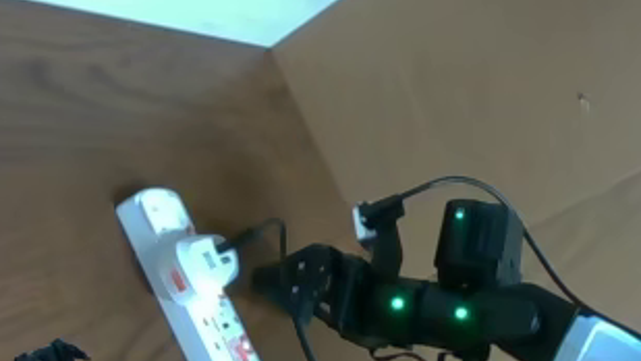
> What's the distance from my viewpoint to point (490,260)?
Around 537 mm.
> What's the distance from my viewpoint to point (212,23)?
Around 852 mm.
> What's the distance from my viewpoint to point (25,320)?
Around 479 mm.
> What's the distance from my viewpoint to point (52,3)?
Around 657 mm.
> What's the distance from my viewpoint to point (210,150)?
Around 755 mm.
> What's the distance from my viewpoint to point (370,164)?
Around 952 mm.
